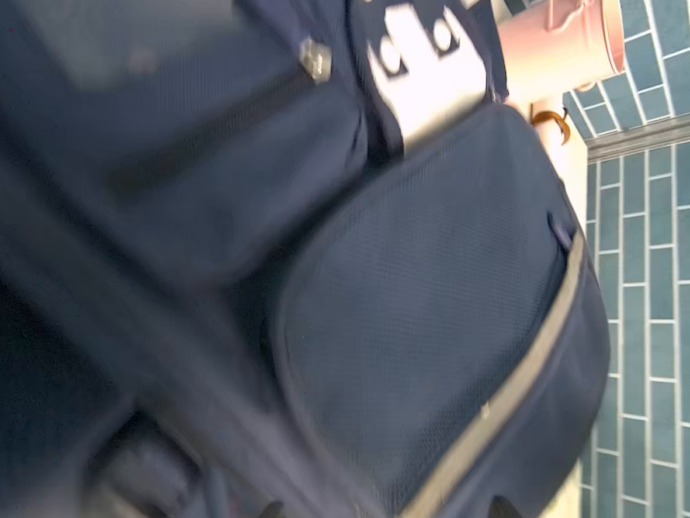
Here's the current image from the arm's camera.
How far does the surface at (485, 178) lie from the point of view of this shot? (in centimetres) 20.6 centimeters
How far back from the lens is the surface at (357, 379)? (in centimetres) 14.5 centimeters
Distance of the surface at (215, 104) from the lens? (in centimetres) 13.6 centimeters
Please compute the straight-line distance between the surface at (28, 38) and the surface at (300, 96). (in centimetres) 7.7 centimeters
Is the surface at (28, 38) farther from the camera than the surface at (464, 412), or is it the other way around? The surface at (464, 412)
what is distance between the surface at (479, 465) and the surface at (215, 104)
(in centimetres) 17.1 centimeters
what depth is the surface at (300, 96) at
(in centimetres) 15.6 centimeters
